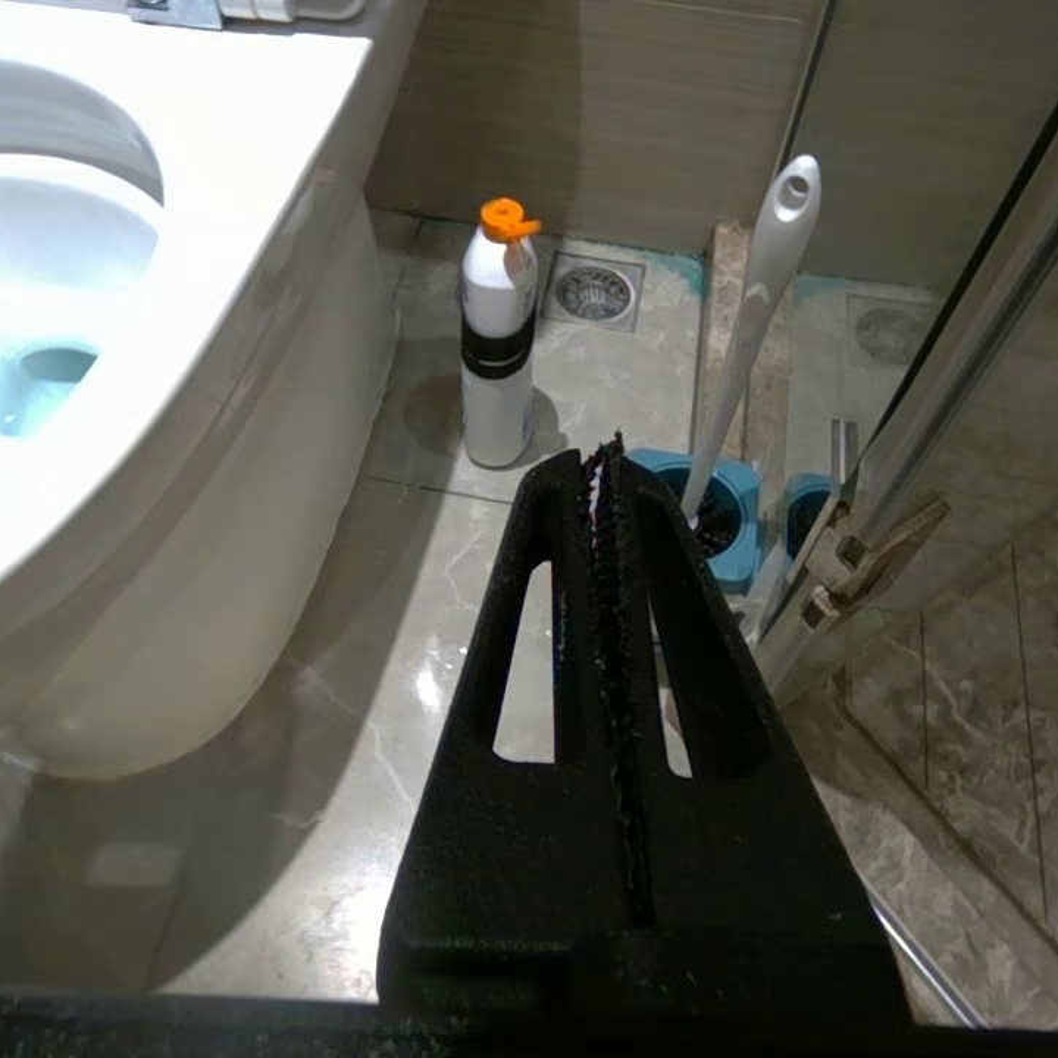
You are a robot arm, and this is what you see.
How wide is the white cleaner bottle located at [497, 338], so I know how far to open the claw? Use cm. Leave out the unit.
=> 5.9
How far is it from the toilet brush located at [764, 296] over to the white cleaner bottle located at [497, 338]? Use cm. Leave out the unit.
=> 27.0
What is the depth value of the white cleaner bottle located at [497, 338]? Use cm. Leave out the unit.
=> 71.1
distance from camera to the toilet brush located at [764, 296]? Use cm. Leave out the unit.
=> 47.6
